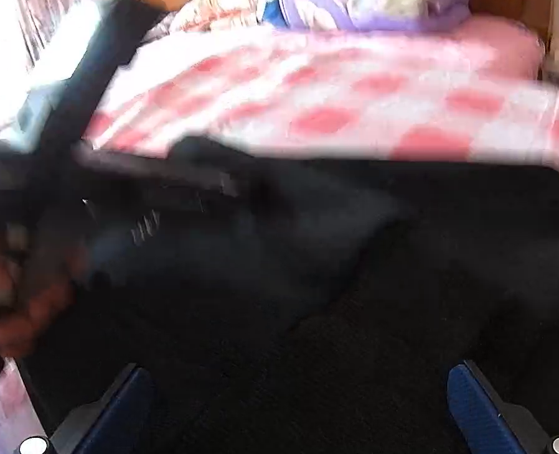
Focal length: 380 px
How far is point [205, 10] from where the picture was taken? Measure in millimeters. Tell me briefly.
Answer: Point [205, 10] lies at roughly 1602 millimeters from the camera.
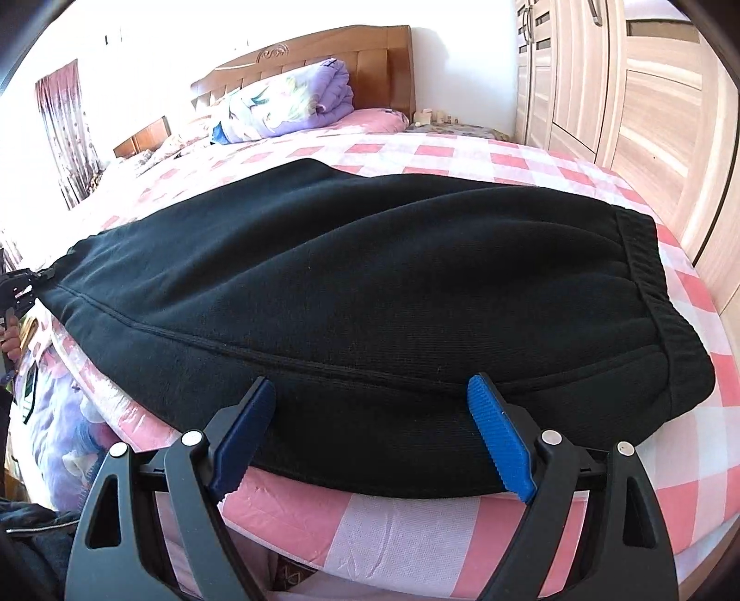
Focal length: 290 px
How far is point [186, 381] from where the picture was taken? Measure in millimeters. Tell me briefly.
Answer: Point [186, 381] lies at roughly 141 millimeters from the camera.
